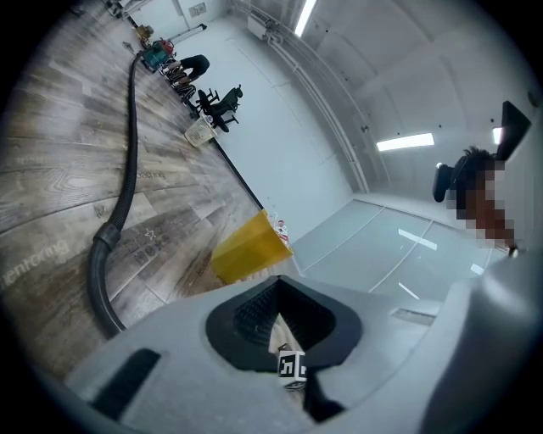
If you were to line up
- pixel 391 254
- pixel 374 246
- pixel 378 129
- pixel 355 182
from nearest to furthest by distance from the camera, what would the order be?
pixel 391 254, pixel 374 246, pixel 378 129, pixel 355 182

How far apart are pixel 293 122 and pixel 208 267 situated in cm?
358.8

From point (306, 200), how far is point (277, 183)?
2.996ft

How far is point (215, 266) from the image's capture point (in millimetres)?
454

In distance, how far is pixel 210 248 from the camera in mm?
517

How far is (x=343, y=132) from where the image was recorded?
2539mm

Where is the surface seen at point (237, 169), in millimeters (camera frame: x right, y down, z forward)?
(-896, -1096, 2984)

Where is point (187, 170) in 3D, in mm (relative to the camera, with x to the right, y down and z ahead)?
(-561, -284, 715)

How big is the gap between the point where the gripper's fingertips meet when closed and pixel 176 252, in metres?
0.39

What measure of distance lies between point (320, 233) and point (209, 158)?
111.03 inches

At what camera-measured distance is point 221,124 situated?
2.05 meters

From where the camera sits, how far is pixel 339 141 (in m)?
2.79

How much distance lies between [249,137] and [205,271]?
3.20 meters

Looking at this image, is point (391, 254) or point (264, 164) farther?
point (264, 164)

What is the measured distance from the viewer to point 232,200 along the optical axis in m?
1.33

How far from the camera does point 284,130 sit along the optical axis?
9.431ft

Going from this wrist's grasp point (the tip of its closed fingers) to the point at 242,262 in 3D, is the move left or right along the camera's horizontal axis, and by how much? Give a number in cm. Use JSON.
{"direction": "left", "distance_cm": 12.5}

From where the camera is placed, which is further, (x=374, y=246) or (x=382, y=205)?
(x=382, y=205)

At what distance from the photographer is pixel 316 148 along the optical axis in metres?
3.08

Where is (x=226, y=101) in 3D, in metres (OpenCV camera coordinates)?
(-0.929, -2.217, 1.931)

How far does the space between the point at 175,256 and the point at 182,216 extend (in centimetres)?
19.8

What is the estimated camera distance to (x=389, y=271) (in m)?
1.32

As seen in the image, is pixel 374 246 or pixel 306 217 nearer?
pixel 374 246

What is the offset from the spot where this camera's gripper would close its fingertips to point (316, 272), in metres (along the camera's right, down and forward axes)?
(0.753, 1.016, 2.075)

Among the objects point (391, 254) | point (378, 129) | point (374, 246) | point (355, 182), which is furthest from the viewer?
point (355, 182)

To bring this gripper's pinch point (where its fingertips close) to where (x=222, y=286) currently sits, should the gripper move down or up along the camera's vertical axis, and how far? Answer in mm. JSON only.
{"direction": "down", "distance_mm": 221}

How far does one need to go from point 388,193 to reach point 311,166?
6.705 feet
